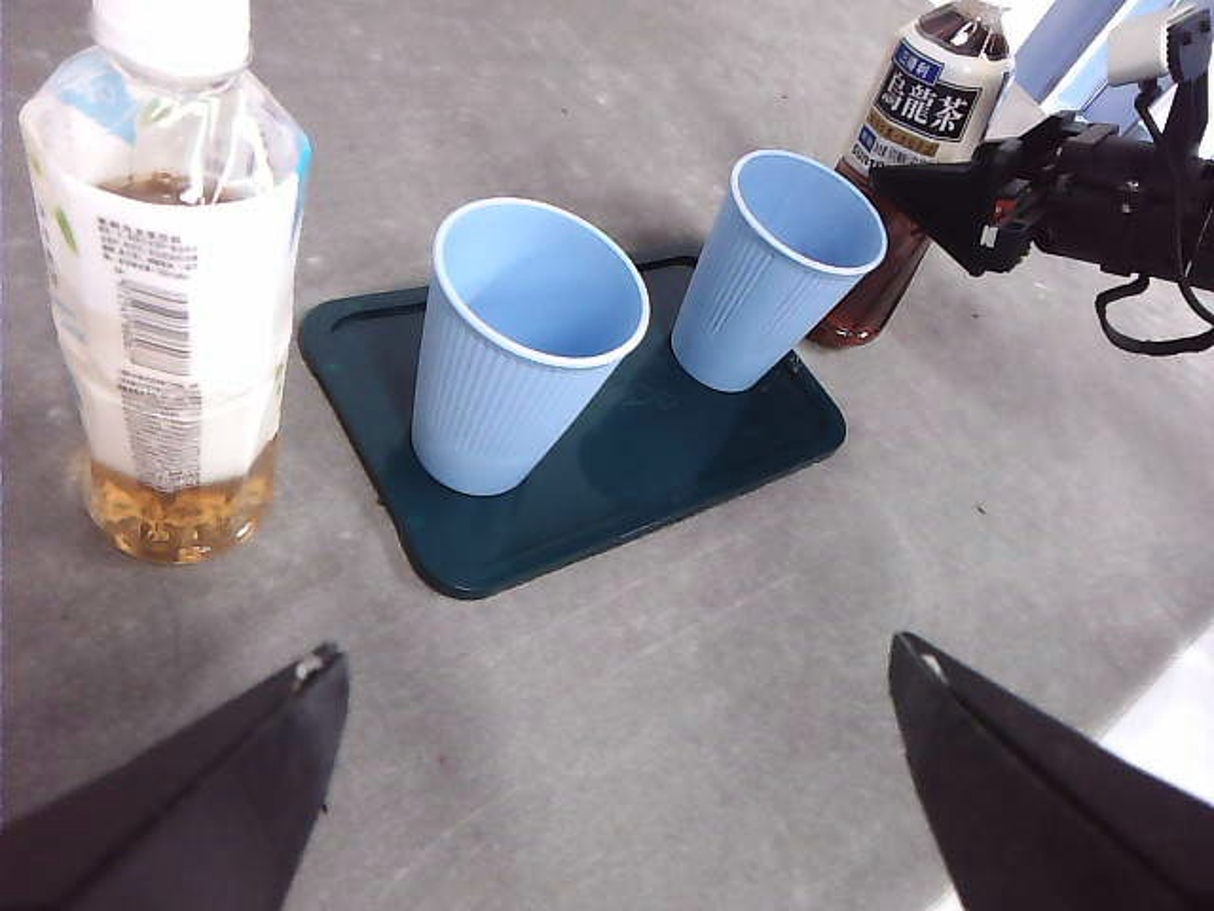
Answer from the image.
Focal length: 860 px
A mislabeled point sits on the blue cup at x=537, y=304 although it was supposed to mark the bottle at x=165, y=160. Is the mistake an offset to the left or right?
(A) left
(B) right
(B) right
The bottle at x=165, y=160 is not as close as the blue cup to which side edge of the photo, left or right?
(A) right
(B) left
(A) right
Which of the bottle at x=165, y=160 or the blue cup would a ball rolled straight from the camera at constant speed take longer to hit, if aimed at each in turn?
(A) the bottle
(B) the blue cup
(B) the blue cup
